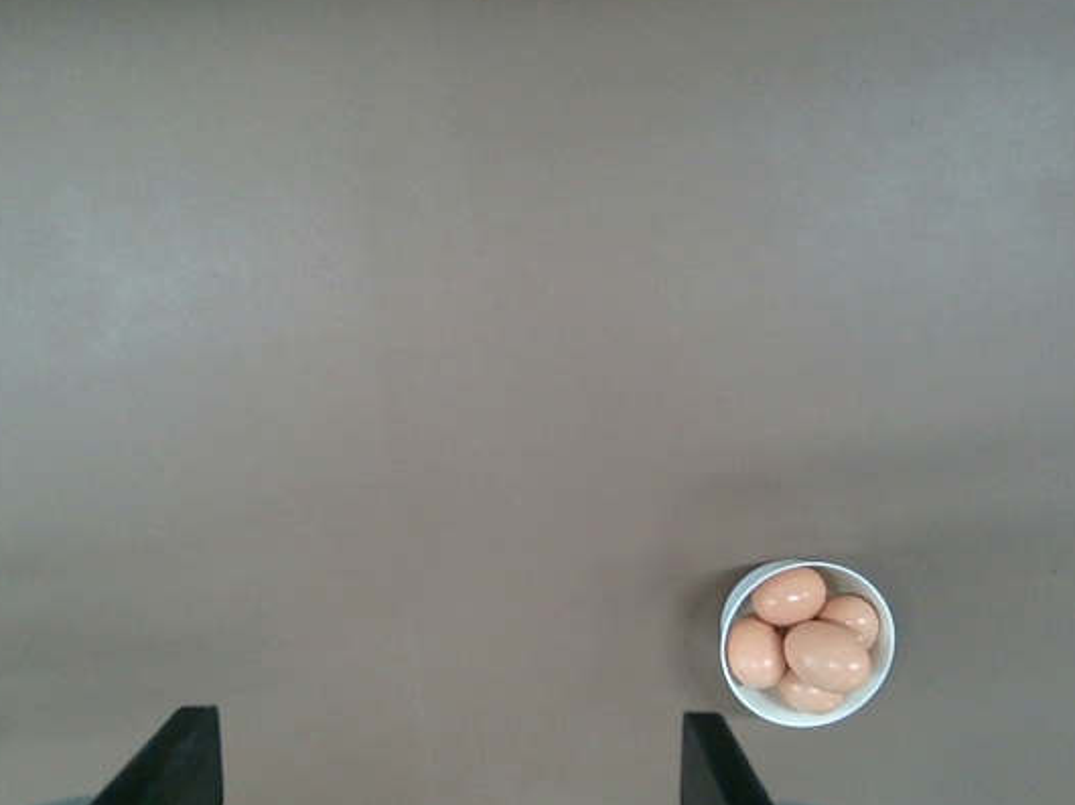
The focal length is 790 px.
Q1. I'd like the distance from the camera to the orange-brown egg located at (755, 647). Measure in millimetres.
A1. approximately 529 mm

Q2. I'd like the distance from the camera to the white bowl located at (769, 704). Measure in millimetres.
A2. approximately 543 mm

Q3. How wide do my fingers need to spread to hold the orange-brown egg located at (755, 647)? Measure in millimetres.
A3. approximately 36 mm

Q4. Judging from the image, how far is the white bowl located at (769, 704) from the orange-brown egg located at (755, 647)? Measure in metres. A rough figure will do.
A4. approximately 0.05 m

